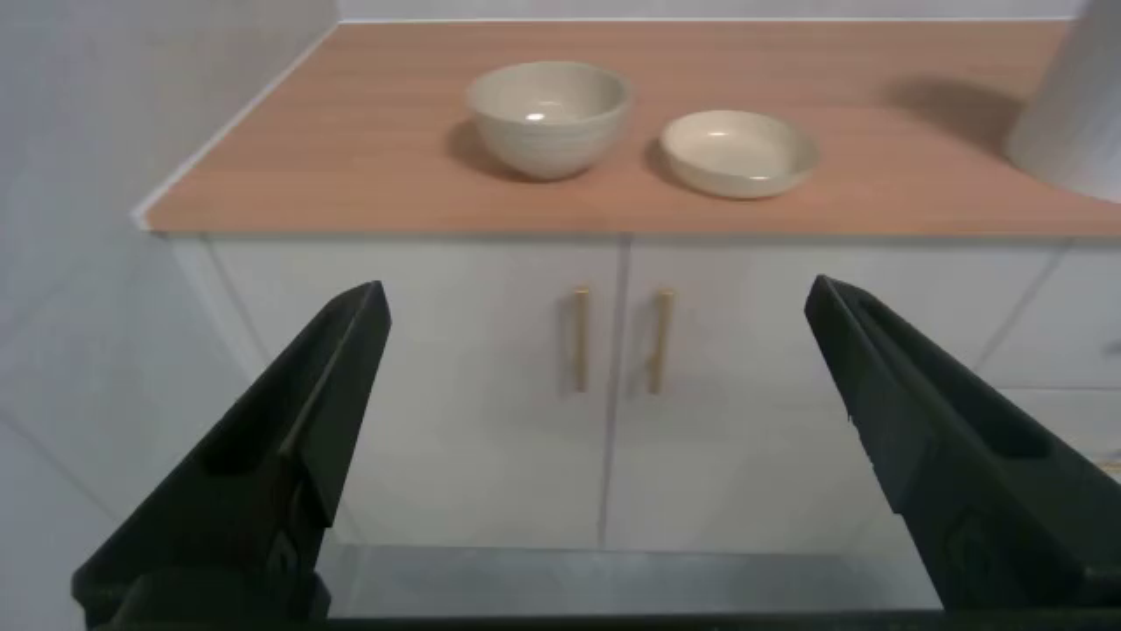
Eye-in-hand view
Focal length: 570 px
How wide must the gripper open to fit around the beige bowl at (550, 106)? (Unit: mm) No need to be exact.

123 mm

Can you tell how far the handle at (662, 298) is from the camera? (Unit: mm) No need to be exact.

549 mm

